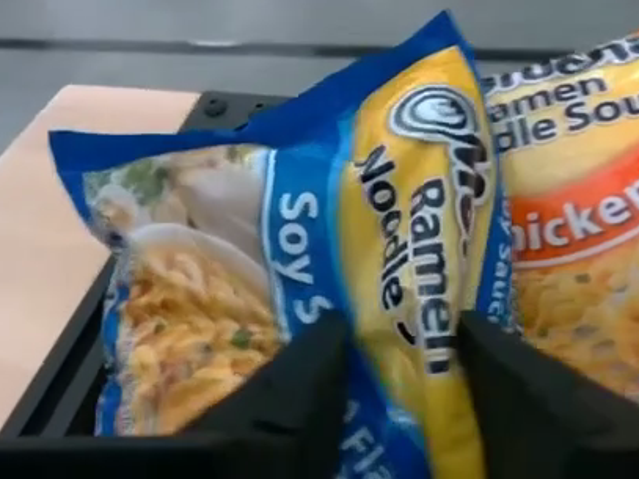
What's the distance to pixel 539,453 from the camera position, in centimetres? 6.5 centimetres, roughly.
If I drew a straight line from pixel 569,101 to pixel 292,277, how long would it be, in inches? Close to 3.2 inches.
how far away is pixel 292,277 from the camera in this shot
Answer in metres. Roughly 0.107 metres from the viewpoint.
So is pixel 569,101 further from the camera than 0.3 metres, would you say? no
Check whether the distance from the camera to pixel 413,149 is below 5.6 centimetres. no
